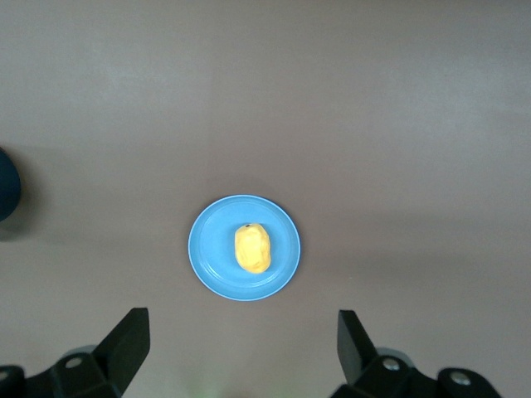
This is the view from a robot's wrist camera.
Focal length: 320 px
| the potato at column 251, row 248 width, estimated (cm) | 6.0 |
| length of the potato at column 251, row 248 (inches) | 3.3 |
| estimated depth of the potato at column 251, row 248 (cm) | 54.3 |
